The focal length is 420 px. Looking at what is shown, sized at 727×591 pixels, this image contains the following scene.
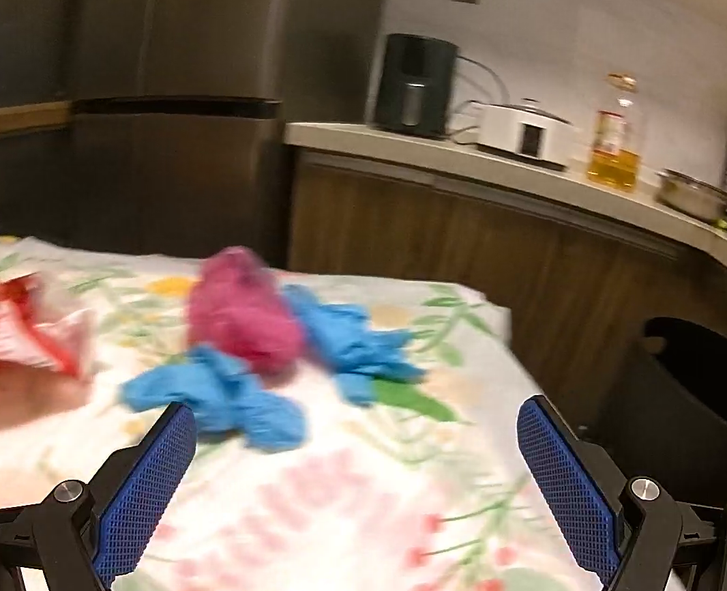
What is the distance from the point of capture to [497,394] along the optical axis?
346 mm

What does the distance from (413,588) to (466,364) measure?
244mm

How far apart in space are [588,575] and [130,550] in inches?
9.46

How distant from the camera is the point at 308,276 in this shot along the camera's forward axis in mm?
537

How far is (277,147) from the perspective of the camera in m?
0.865

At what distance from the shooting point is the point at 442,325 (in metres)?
0.454

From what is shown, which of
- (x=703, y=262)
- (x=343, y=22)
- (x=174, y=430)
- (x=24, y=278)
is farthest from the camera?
(x=343, y=22)

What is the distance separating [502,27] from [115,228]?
4.422ft

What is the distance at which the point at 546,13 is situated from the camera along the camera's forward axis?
1.041m

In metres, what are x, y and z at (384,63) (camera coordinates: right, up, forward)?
(0.062, 0.667, 1.068)

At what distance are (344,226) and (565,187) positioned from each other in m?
0.495

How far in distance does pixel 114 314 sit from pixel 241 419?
195 millimetres

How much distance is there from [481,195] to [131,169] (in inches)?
33.41

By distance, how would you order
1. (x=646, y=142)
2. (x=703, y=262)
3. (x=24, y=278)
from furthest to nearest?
(x=646, y=142), (x=703, y=262), (x=24, y=278)

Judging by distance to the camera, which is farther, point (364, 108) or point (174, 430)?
point (364, 108)

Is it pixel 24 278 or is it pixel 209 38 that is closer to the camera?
pixel 24 278

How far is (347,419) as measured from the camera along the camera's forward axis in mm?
272

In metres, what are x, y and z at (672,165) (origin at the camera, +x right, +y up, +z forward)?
(1.057, 0.441, 1.081)

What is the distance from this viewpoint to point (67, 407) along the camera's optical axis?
0.223 meters

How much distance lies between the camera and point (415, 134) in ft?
3.519

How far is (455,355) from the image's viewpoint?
0.399 meters

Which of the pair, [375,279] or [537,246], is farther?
[537,246]

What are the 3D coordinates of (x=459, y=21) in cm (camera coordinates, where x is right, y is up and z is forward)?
(32.2, 91.1, 114.2)
